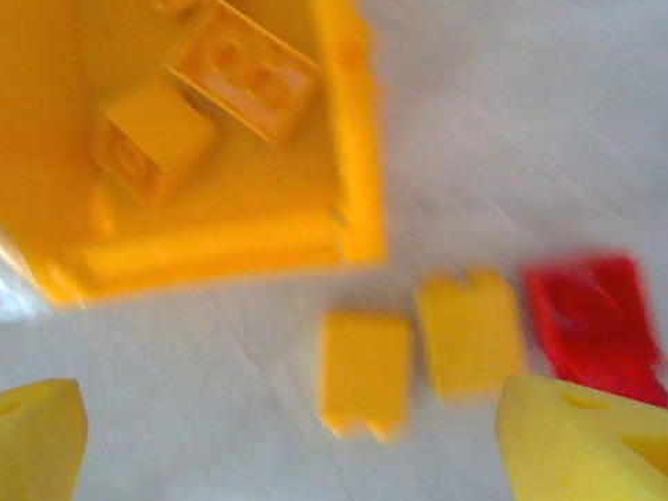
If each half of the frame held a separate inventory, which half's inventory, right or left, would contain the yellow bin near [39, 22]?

left

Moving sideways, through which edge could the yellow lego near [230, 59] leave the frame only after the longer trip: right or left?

right

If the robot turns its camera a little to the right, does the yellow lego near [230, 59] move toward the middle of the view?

no

